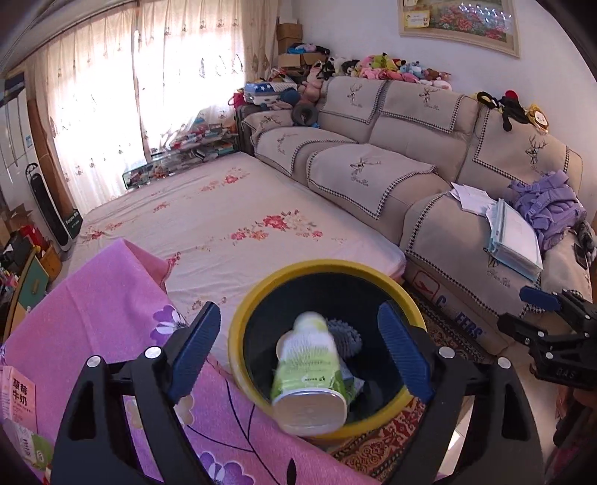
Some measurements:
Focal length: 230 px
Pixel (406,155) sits 51.8 inches from the camera.
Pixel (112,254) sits 9.8 inches from the camera.
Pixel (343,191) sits 46.5 inches from the camera.
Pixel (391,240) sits 41.1 inches from the camera.
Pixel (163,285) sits 15.3 inches from the camera.
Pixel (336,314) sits 14.3 inches from the camera.
